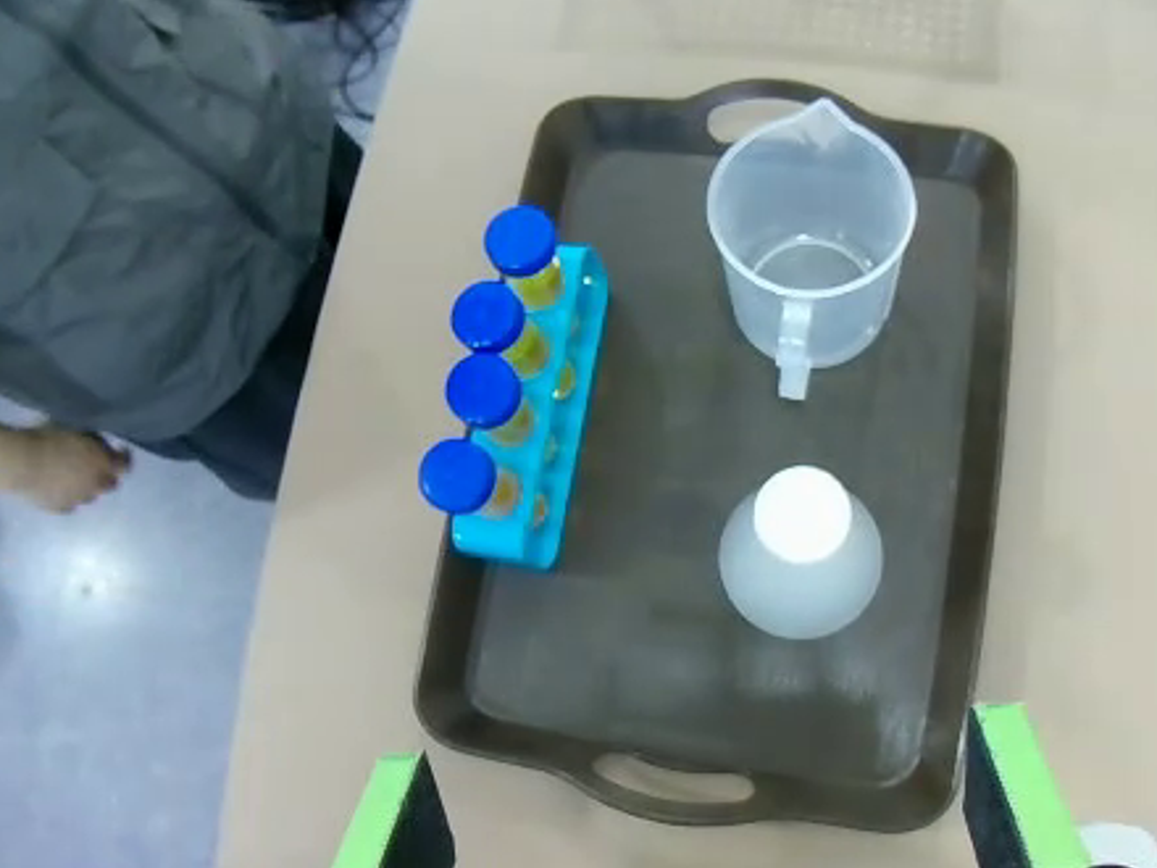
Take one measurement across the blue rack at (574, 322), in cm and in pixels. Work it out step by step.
Physical size ≈ 17.2 cm
Opposite edges: (499, 559), (577, 245)
Apparent size = sqrt((577 - 499)^2 + (559 - 245)^2) = 324 px
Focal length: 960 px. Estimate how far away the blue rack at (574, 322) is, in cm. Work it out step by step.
Distance = focal length * physical size / apparent size = 960 * 17.2 / 324 = 51.0 cm
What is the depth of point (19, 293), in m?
0.496
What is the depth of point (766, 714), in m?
0.488
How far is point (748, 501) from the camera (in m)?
0.474
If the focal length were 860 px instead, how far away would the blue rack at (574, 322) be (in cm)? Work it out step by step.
Distance = focal length * physical size / apparent size = 860 * 17.2 / 324 = 45.7 cm
